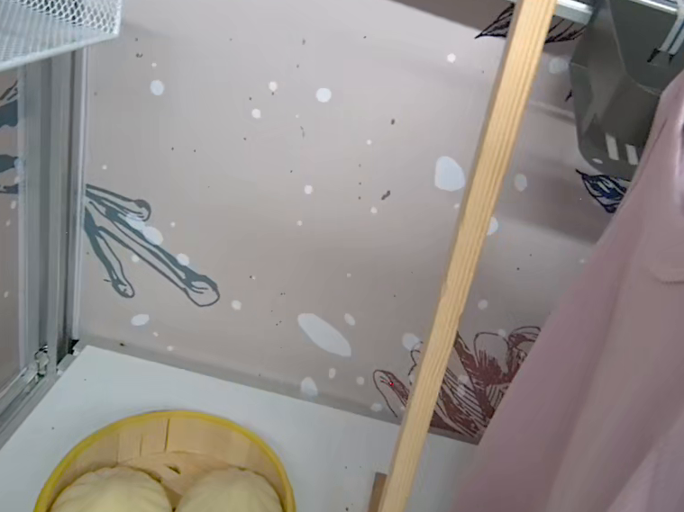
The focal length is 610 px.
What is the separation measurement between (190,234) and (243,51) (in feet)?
0.582

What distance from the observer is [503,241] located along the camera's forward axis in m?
0.590

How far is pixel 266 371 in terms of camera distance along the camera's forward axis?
0.664 m

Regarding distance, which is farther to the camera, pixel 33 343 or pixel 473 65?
pixel 33 343

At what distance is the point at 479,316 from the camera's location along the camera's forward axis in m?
0.622

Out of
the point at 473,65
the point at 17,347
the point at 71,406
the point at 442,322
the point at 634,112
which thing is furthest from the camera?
the point at 17,347

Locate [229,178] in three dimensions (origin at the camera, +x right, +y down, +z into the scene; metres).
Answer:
(-0.103, -0.069, 0.585)

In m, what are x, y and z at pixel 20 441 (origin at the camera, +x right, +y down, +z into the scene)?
(-0.252, 0.137, 0.513)

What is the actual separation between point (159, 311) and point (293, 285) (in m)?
0.143

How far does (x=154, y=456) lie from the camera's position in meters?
0.481

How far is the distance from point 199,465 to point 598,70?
39.9 centimetres

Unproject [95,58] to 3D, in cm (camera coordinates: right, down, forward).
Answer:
(-21.0, -16.2, 54.6)

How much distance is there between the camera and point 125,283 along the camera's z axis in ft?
2.098

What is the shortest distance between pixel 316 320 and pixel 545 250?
0.243 metres

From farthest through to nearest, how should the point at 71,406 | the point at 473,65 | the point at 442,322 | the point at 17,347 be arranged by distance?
the point at 17,347
the point at 71,406
the point at 473,65
the point at 442,322

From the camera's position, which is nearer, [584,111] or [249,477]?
[584,111]

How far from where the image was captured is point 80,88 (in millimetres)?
552

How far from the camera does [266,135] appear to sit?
1.851ft

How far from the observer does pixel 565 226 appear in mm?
578

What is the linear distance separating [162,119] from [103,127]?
0.056m

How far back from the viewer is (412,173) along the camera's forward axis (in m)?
0.569

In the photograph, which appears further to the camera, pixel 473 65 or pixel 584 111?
pixel 473 65

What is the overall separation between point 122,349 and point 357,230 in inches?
10.85
